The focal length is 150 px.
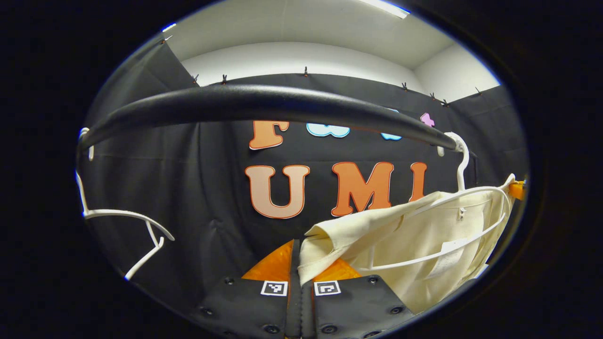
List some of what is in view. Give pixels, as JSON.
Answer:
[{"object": "cream shirt", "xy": [414, 245]}, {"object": "empty white hanger", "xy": [129, 214]}, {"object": "black rail", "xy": [264, 106]}]

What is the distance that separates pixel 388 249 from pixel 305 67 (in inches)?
48.11

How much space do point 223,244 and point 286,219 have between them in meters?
0.45

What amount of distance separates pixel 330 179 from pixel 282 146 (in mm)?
325

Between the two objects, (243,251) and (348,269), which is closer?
(348,269)

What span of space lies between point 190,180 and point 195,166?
3.97 inches

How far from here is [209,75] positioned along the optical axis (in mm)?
806

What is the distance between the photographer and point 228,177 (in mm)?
843

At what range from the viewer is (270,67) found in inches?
34.95

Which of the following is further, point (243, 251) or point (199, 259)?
point (243, 251)

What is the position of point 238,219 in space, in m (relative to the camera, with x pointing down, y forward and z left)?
(0.343, 0.842, 0.393)

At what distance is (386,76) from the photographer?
96.0cm

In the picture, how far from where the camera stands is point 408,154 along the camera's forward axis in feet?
2.60

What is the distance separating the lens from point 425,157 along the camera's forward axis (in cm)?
79.2

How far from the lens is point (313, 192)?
2.562ft

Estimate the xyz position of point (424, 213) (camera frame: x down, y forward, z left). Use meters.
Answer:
(0.067, 0.150, -0.172)

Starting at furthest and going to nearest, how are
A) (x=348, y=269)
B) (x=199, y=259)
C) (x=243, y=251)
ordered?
(x=243, y=251)
(x=199, y=259)
(x=348, y=269)

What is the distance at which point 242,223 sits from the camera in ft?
2.74
